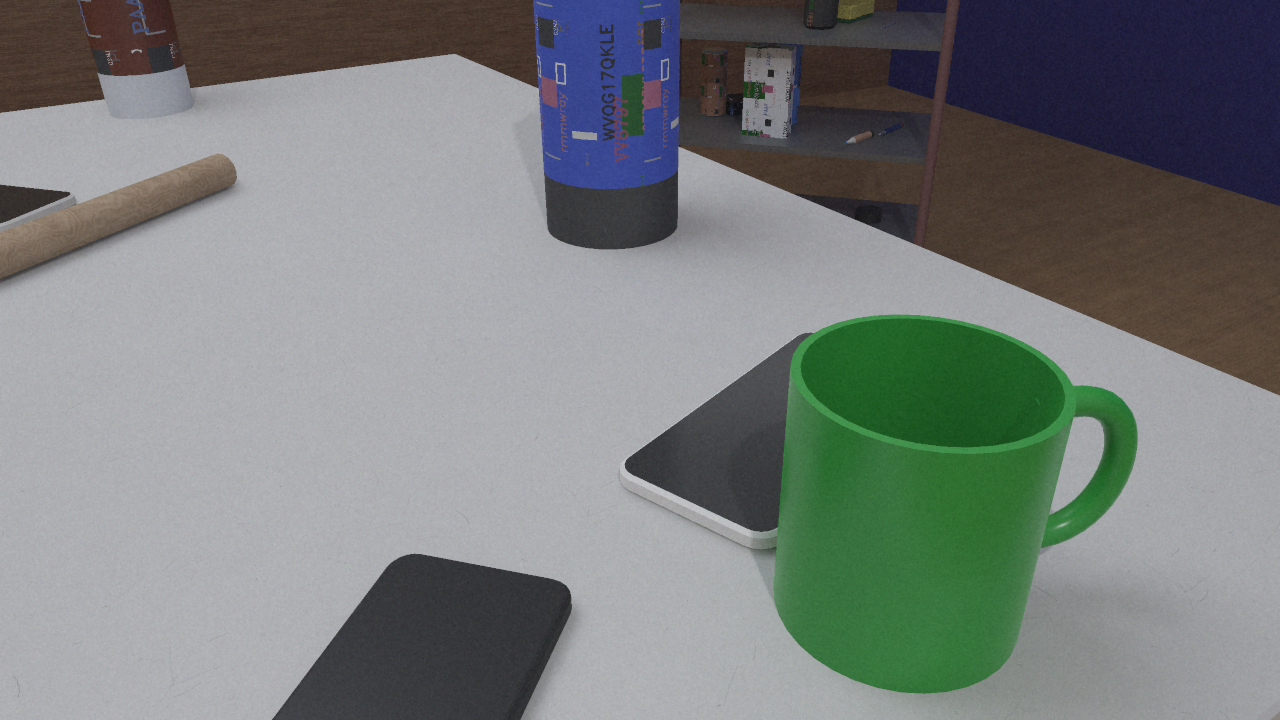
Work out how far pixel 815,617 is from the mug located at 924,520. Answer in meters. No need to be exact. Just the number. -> 0.06
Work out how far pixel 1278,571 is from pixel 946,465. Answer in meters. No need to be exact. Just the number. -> 0.18
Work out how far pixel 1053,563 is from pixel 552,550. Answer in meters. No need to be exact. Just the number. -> 0.18
